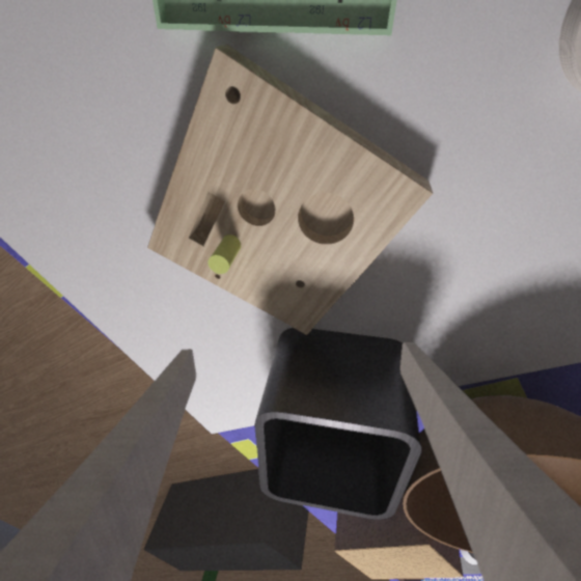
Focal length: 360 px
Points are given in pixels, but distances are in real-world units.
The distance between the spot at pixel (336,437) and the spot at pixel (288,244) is 23.9 centimeters.
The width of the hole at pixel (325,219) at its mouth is 3.7 centimeters.
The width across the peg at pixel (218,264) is 1.5 centimeters.
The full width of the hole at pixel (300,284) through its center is 0.7 centimeters.
